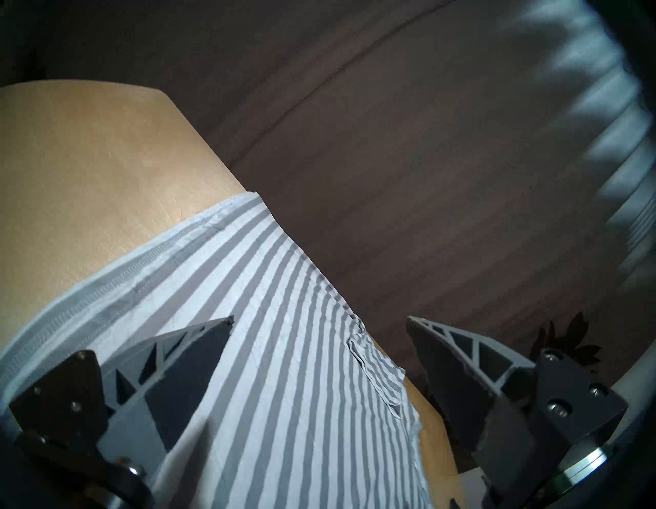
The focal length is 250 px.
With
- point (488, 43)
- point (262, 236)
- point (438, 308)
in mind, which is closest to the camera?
point (262, 236)

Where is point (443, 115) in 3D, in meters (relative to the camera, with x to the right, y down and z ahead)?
(0.450, -0.516, 0.866)

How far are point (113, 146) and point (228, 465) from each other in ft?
1.144

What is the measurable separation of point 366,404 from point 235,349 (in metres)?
0.282

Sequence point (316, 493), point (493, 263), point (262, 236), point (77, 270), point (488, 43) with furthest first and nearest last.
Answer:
point (493, 263), point (488, 43), point (262, 236), point (316, 493), point (77, 270)

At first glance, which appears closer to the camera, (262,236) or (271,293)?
(271,293)

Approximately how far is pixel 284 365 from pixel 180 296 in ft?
0.493

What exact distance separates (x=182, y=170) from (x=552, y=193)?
1.371 m

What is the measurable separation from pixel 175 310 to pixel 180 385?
17.1 centimetres

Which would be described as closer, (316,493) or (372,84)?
(316,493)

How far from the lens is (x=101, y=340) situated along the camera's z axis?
0.149 m

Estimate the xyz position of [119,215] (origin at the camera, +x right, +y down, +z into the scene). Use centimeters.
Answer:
(-19.9, -3.7, 21.8)

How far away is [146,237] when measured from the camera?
0.236 m

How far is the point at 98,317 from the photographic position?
15.5cm

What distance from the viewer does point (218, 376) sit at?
21.8cm

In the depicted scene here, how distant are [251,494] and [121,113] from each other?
0.459 metres

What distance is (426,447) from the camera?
1.699 feet

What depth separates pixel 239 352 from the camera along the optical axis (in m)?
0.256

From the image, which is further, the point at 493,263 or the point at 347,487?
the point at 493,263

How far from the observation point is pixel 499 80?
0.798 meters

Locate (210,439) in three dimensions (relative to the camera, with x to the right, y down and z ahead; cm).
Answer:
(-9.0, 14.9, 17.5)

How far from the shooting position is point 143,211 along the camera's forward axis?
9.76 inches

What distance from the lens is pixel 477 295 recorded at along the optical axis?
3.773 feet
